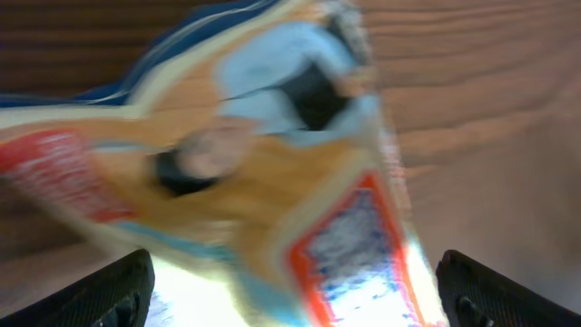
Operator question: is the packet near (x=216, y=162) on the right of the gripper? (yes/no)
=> no
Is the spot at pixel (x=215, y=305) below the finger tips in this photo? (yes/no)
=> yes
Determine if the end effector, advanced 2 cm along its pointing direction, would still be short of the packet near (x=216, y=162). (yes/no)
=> yes
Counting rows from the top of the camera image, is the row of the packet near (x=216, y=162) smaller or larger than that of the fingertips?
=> smaller
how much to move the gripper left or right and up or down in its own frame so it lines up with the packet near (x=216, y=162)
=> left 3.0 cm; up 2.0 cm
